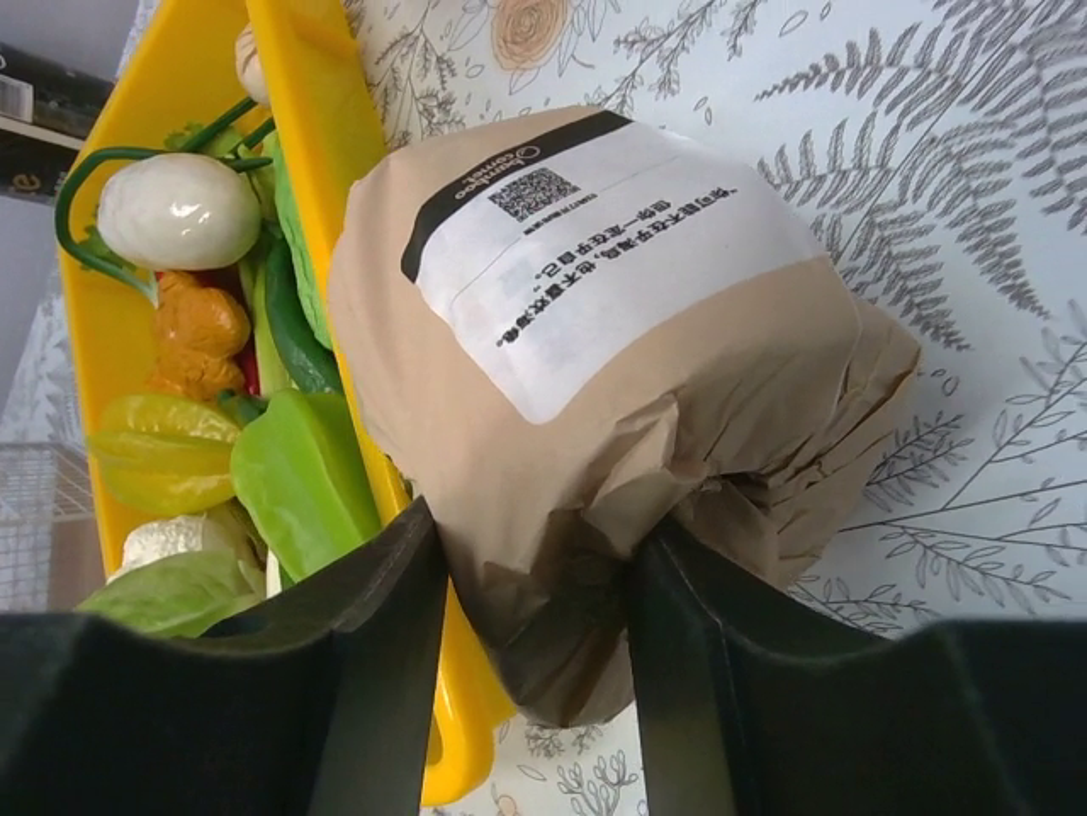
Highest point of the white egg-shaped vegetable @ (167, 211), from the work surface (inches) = 3.1
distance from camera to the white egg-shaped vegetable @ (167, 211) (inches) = 11.4
